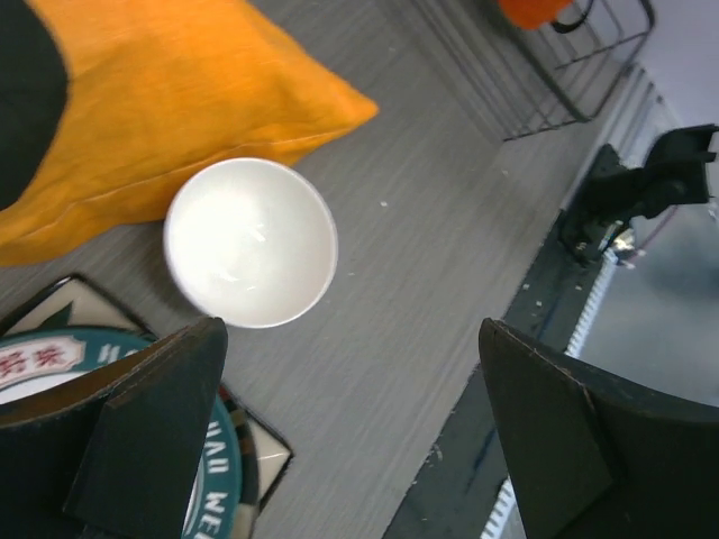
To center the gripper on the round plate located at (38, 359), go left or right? left
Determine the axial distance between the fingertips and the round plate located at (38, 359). 0.044 m
